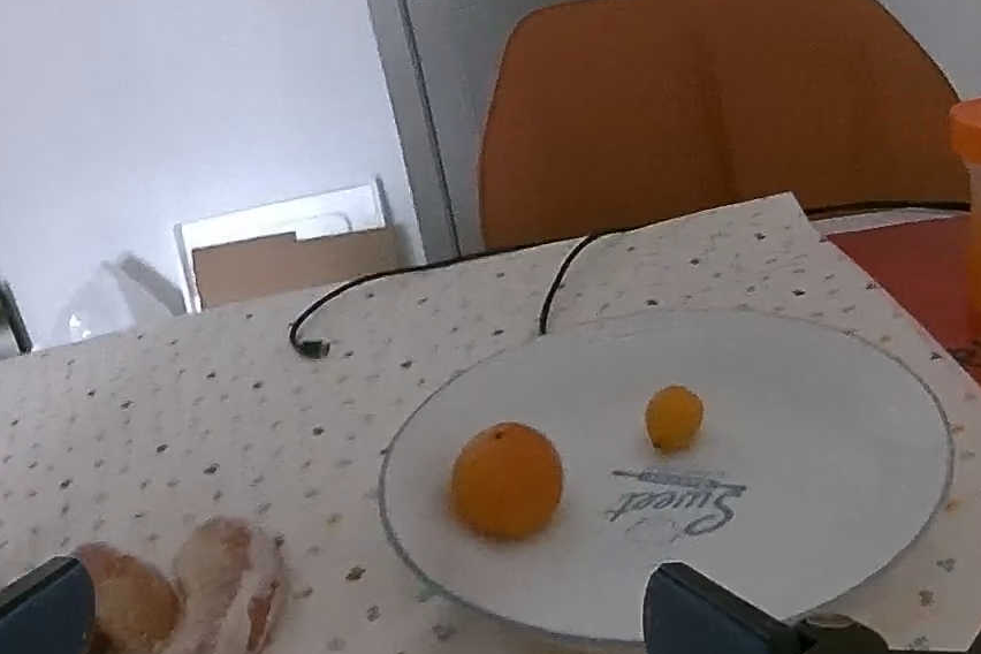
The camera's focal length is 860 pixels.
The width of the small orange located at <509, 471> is 39 millimetres.
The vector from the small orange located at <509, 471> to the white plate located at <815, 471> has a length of 116 millimetres.
